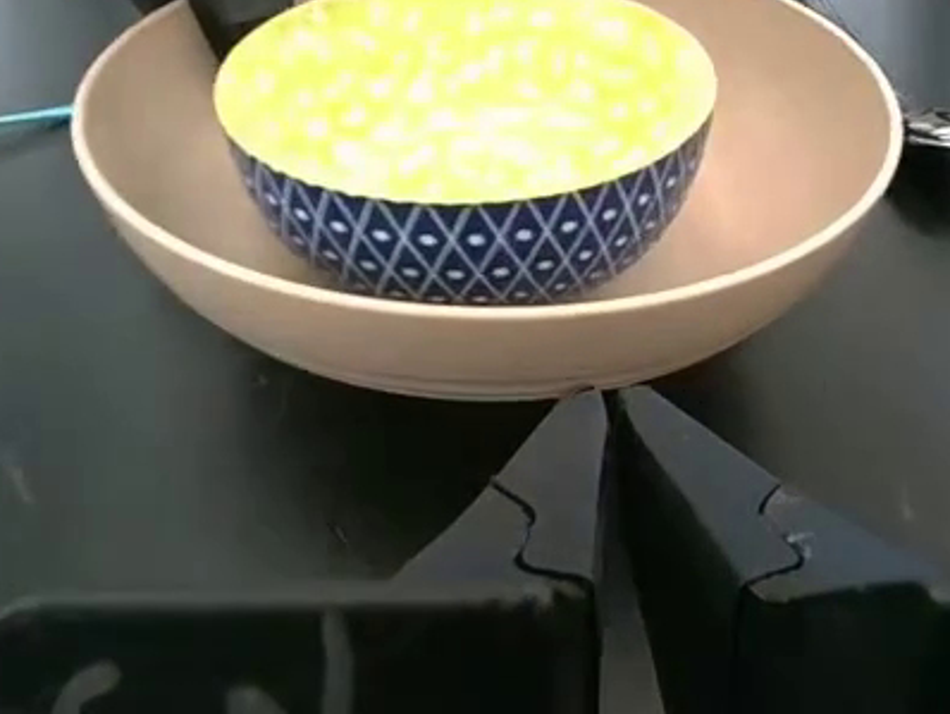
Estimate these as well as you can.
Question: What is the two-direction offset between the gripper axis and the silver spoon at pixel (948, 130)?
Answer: 0.154 m right, 0.010 m up.

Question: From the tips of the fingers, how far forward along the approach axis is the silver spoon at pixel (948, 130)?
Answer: 0.220 m.

